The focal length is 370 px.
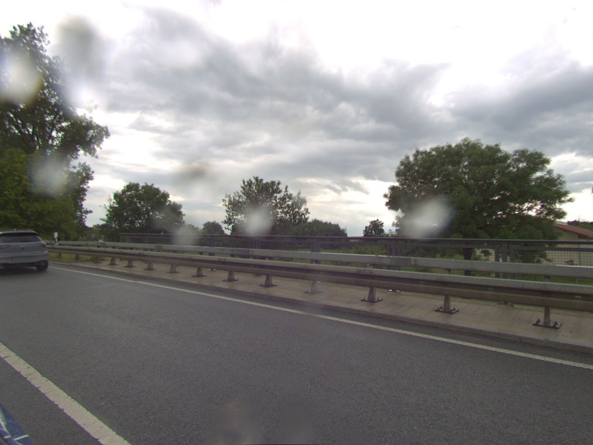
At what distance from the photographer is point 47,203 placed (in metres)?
33.1

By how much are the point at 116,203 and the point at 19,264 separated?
43.3 m

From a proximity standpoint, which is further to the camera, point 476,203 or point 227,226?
point 227,226

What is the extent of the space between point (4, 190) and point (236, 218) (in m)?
25.0

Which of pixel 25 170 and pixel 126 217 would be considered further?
pixel 126 217

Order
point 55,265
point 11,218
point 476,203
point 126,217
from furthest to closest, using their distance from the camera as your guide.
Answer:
point 126,217 → point 11,218 → point 476,203 → point 55,265

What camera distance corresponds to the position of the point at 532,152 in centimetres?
2234

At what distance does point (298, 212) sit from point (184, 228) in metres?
23.8

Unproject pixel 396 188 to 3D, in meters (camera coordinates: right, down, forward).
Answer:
(7.38, -2.41, 27.63)

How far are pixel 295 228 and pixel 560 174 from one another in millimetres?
24515

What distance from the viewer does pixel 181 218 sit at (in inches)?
2150

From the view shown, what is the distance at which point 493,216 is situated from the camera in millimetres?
22031

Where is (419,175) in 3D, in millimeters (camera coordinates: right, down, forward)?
(9168, -3376, 28011)

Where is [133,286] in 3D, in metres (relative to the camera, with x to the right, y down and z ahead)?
(-4.36, 1.65, 9.75)

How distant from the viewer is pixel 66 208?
36.0m

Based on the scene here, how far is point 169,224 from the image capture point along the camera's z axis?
2003 inches

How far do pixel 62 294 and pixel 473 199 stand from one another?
20.0 metres

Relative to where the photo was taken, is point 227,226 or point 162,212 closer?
point 227,226

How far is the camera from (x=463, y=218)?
21.9 meters

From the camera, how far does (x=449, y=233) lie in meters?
22.1

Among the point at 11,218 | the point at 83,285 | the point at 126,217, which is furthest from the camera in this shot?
the point at 126,217

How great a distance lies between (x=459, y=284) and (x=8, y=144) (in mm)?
65212

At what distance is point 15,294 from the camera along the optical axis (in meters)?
8.65
